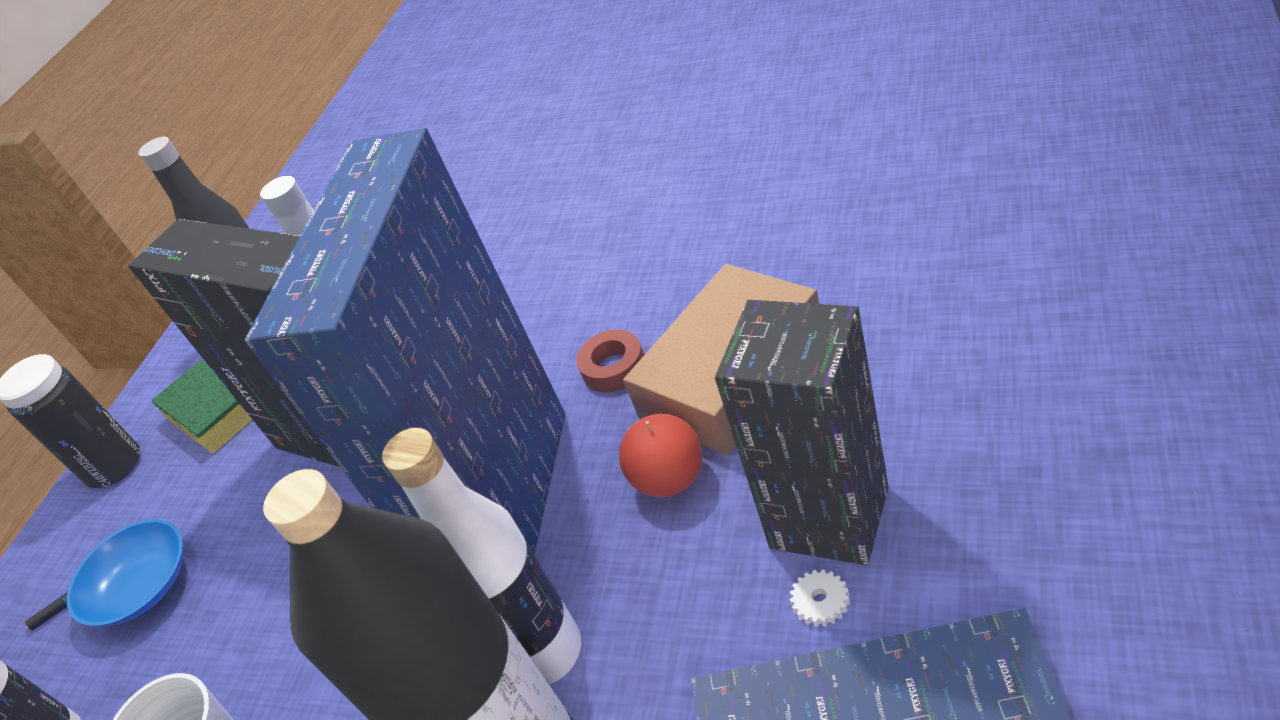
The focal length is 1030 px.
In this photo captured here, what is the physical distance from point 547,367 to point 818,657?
39.3cm

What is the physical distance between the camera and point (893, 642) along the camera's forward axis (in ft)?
2.152

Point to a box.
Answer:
(806, 427)

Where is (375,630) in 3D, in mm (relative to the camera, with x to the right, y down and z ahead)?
(-124, 126, 481)

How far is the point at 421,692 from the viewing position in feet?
1.674

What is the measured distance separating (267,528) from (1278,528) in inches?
30.41

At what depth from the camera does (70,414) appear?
3.070ft

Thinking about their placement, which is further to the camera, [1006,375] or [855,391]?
[1006,375]

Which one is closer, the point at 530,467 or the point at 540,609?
the point at 540,609

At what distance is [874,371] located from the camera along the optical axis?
837 mm

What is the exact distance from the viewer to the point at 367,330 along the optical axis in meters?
0.595

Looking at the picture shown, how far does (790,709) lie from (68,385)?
705mm

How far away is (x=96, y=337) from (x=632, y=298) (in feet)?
6.802

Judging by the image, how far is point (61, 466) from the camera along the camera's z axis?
2427 millimetres

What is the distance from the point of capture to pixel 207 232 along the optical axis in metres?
0.813

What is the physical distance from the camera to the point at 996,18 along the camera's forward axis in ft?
3.761

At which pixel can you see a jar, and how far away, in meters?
(68,421), 0.936 meters

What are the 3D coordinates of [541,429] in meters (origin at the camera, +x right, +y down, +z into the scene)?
(-0.080, 0.057, 0.839)

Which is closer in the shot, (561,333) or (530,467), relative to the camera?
(530,467)
